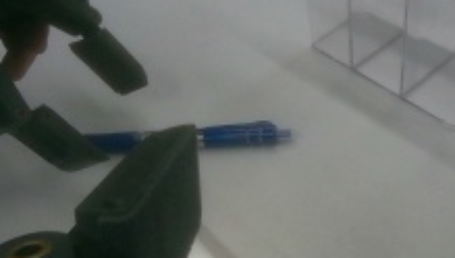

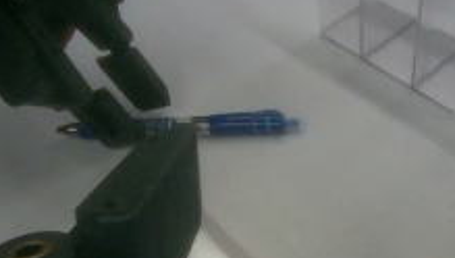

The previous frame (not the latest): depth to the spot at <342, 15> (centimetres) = 27
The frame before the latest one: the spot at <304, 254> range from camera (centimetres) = 21
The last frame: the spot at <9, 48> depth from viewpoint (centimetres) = 19
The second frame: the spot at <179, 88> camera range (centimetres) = 30
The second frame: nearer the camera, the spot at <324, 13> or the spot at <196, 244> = spot at <196, 244>
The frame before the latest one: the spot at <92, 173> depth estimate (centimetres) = 28
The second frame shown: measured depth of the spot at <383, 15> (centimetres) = 24
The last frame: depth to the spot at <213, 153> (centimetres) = 26
